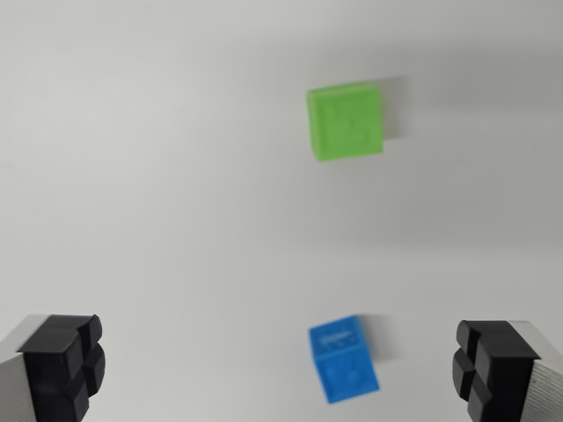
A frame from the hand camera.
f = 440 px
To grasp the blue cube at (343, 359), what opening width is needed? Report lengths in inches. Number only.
2.1

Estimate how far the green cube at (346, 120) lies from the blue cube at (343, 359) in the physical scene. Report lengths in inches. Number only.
8.7

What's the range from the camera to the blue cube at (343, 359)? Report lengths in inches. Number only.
16.6

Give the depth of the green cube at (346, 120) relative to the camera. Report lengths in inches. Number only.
14.2

